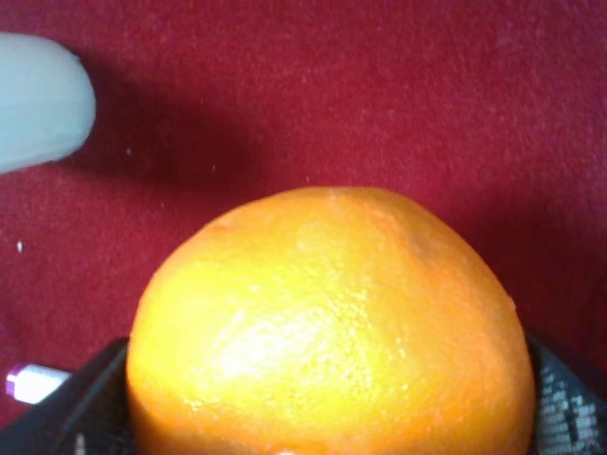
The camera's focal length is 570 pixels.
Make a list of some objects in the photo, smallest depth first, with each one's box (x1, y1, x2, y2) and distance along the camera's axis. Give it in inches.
pale white plastic object: [0, 32, 96, 174], 7.9 in
white cylindrical object: [6, 364, 70, 404], 10.2 in

